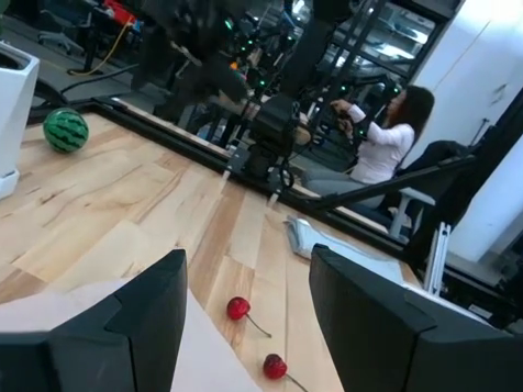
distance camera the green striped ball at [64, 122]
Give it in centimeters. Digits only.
50.2
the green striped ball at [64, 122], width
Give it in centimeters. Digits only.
5.8
